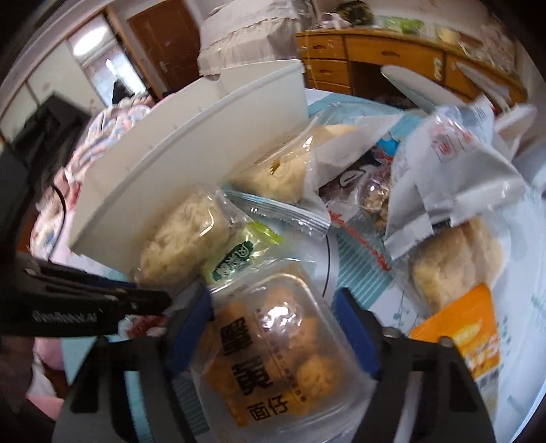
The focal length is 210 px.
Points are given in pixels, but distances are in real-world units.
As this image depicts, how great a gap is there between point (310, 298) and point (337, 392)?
0.05 m

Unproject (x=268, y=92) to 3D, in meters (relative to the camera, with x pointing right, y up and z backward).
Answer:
(-0.006, 0.139, -0.169)

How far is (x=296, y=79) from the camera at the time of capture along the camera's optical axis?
177 mm

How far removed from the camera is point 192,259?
141 millimetres

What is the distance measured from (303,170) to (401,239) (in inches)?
2.99

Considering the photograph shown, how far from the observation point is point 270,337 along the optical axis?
0.295 ft

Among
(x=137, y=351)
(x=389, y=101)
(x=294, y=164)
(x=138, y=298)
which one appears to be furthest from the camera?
(x=389, y=101)

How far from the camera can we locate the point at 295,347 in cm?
8.5

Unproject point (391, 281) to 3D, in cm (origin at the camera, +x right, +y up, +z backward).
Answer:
(8.1, -3.3, -12.6)

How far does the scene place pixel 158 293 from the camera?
12.6 centimetres

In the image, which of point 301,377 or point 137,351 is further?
point 301,377

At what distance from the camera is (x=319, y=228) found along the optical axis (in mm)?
122

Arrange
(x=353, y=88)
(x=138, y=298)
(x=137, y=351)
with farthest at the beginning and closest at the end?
(x=353, y=88) → (x=138, y=298) → (x=137, y=351)

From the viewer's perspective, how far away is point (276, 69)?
0.21 meters

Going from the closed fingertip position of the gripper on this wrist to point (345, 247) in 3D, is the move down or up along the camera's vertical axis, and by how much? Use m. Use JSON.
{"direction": "up", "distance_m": 0.027}

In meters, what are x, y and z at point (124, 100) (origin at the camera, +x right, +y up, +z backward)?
(-2.554, 2.304, -2.301)

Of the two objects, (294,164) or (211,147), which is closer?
(294,164)

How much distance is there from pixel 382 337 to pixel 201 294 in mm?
85

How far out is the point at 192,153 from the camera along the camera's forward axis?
0.529 ft

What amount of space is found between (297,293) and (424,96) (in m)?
0.30

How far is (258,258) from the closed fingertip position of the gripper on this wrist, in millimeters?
30

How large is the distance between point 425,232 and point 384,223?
0.126 feet

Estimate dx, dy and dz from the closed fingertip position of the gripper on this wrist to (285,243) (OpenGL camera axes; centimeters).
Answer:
(0.7, 3.0, -2.6)

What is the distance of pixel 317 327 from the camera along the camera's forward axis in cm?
8.7

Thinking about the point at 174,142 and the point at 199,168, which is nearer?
the point at 174,142

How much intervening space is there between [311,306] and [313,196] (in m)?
0.07

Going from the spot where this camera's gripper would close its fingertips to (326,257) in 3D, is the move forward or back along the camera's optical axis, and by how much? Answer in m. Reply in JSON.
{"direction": "forward", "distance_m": 0.021}
